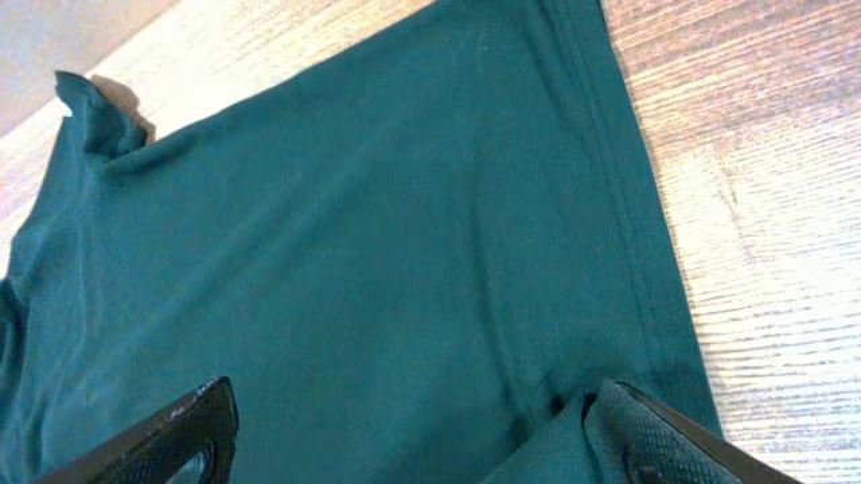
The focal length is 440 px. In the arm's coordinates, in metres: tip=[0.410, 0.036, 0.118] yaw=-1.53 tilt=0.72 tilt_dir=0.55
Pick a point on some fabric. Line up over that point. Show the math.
Fabric: pixel (378, 248)
Where the gripper would land: (533, 359)
Offset right in the picture ≈ -0.087 m
Offset up in the picture ≈ 0.060 m
Picture right, in the arm's axes = (cos(yaw), sin(yaw)) = (cos(-1.53), sin(-1.53)) = (0.041, -0.999)
Picture up, in the arm's axes = (-sin(yaw), cos(yaw)) = (0.999, 0.041)
Move = offset right × picture right + offset up × picture up = -0.087 × (0.041, -0.999) + 0.060 × (0.999, 0.041) = (0.056, 0.089) m
Target = tip + move = (0.410, 0.036) + (0.056, 0.089) = (0.466, 0.125) m
Distance to move = √(0.056² + 0.089²) = 0.105 m
Already lined up (within 0.02 m)? 0.105 ≥ 0.02, so no
